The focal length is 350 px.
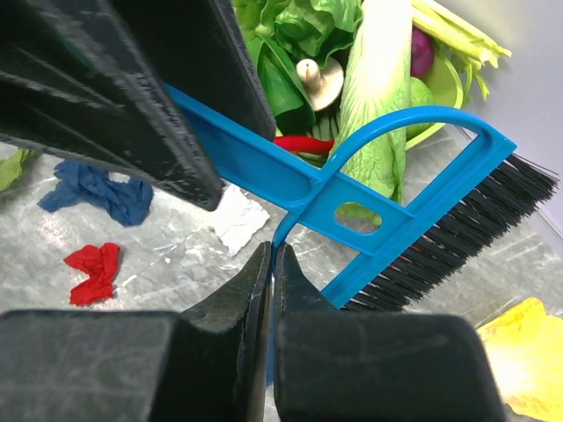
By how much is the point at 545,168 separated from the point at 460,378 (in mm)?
584

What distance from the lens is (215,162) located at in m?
0.119

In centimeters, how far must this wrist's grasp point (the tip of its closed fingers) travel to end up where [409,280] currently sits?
6.2

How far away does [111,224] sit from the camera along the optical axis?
441mm

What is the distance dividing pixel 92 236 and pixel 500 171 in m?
0.451

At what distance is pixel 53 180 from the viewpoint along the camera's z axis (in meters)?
0.444

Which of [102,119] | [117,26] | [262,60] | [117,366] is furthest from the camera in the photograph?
[262,60]

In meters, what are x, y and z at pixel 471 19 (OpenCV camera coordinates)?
(0.241, -0.248, 0.449)

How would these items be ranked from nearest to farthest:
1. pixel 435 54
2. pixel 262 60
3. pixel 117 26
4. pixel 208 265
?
pixel 117 26 < pixel 262 60 < pixel 208 265 < pixel 435 54

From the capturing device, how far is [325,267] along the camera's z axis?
1.532ft

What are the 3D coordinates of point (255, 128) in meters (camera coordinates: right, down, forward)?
(-0.012, -0.030, 0.129)

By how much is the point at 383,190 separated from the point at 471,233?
0.697ft

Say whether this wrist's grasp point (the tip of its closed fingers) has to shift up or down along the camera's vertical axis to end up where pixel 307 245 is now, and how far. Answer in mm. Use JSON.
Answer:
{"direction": "down", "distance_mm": 31}

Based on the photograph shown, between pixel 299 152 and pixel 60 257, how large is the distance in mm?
321

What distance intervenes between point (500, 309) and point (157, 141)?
0.542 meters

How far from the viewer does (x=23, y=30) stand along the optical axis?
8.4 cm

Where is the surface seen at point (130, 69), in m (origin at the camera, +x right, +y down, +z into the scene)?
(-0.037, -0.033, 0.081)

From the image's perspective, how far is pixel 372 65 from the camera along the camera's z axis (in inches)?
15.07

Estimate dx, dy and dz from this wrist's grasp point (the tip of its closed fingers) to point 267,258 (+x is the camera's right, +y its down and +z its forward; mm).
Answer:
(-2, -1, -29)

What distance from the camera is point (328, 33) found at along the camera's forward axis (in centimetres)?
40.7

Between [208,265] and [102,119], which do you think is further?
[208,265]

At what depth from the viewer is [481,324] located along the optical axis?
479mm

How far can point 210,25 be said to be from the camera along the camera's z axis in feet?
0.354

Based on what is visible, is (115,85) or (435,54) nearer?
(115,85)

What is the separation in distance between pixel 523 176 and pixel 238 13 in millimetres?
410

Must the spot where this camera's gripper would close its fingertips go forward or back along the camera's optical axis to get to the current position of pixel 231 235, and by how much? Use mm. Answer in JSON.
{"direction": "forward", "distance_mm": 304}

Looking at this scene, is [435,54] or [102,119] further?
[435,54]
